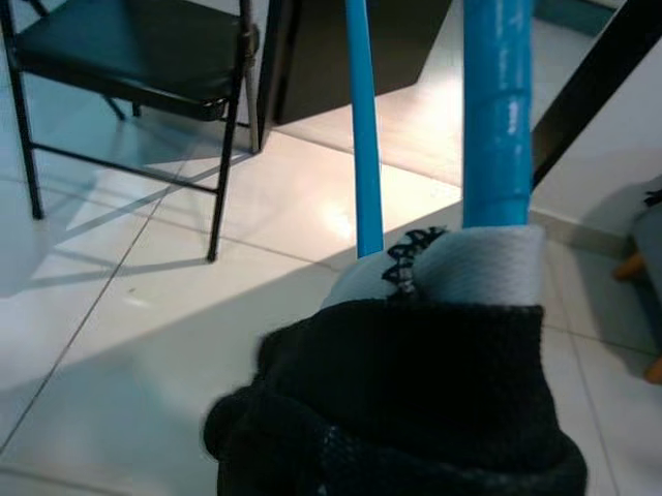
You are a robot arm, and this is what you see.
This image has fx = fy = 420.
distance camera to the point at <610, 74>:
1.024 m.
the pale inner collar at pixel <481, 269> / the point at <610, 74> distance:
1.234 m.
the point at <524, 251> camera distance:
0.065 m.
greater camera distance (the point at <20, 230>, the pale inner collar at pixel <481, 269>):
The point at <20, 230>.
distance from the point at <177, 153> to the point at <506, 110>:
1.234 m.
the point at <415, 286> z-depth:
0.075 m.
